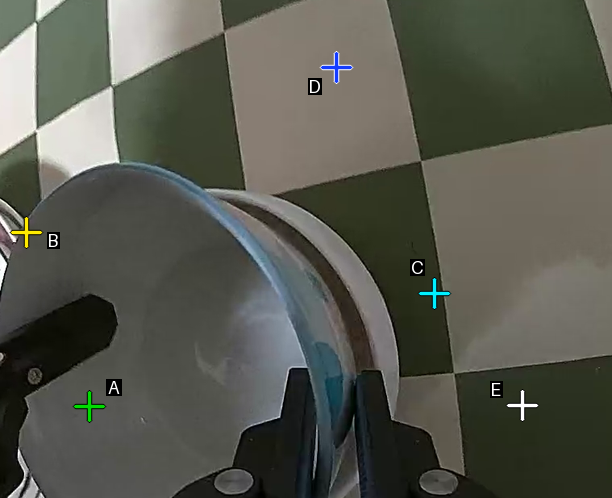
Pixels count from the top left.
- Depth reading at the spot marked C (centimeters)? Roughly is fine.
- 18 centimeters
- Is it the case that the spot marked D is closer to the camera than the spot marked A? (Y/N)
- N
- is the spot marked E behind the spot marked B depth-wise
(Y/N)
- Y
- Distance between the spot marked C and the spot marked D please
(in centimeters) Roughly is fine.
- 9 centimeters
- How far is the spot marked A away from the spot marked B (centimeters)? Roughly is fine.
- 6 centimeters
